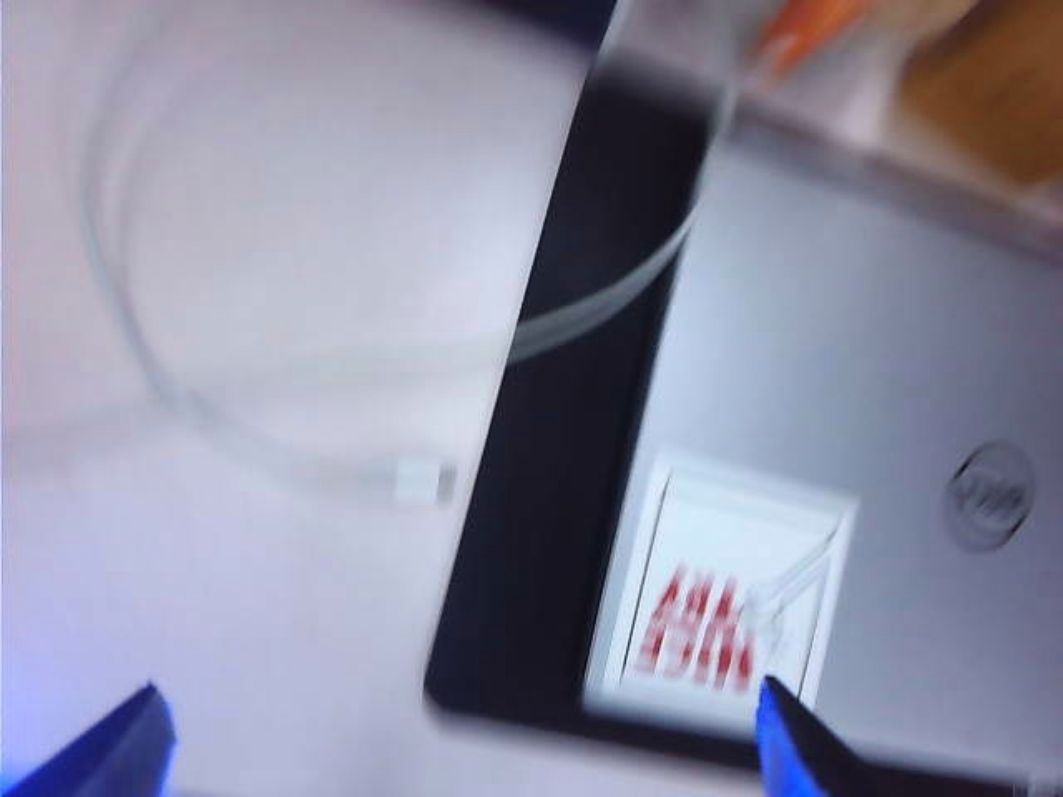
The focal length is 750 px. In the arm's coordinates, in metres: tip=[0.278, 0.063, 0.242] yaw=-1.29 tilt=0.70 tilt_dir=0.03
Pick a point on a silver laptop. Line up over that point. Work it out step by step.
Silver laptop: pixel (881, 381)
Spot straight below the gripper: (416, 552)
Offset right in the picture ≈ 0.196 m
Offset up in the picture ≈ 0.076 m
Picture right, in the arm's axes = (cos(yaw), sin(yaw)) = (cos(-1.29), sin(-1.29)) = (0.277, -0.961)
Picture up, in the arm's axes = (-sin(yaw), cos(yaw)) = (0.961, 0.277)
Move = offset right × picture right + offset up × picture up = 0.196 × (0.277, -0.961) + 0.076 × (0.961, 0.277) = (0.127, -0.167) m
New position = tip + move = (0.278, 0.063) + (0.127, -0.167) = (0.405, -0.104) m
Length of the move = √(0.127² + (-0.167)²) = 0.210 m
Lined up to begin with (within 0.02 m)? 0.210 ≥ 0.02, so no
